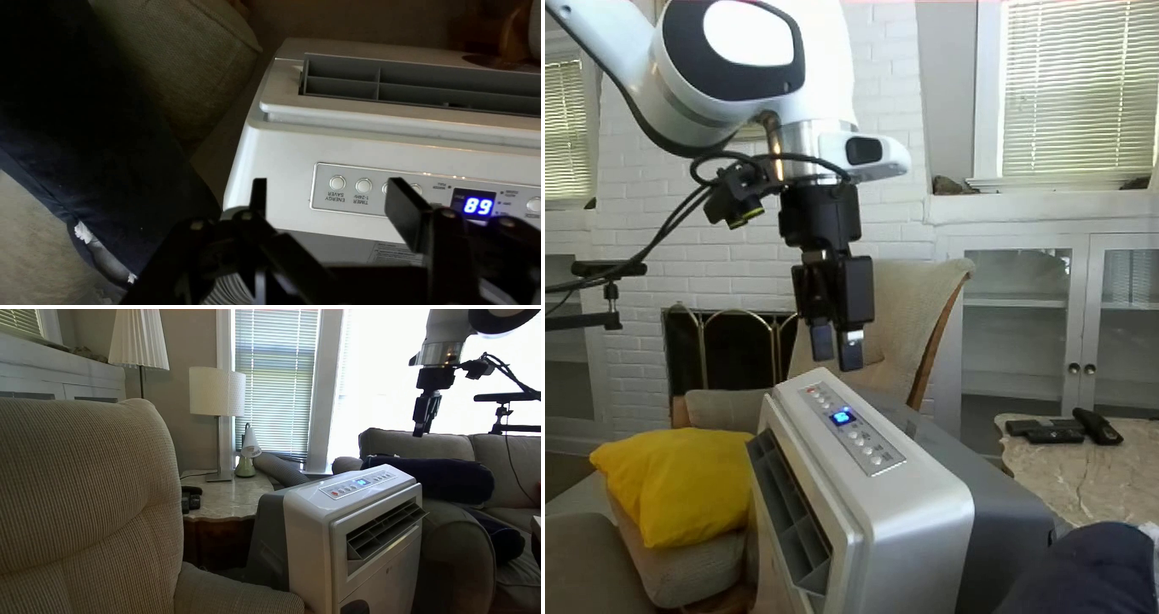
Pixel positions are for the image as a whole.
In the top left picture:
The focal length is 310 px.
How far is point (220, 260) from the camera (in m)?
0.114
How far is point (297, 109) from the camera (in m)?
0.302
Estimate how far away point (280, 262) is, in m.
0.088
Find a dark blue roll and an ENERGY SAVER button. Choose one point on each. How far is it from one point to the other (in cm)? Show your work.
Dark blue roll: at (96, 139), depth ≈ 32.2 cm
ENERGY SAVER button: at (337, 182), depth ≈ 30.5 cm
Gap in the image plane ≈ 25.0 cm
Depth gap = 32.2 − 30.5 = 1.7 cm
Distance = √(gap in the image plane² + depth gap²) = √(25.0² + 1.7²) = 25.1 cm
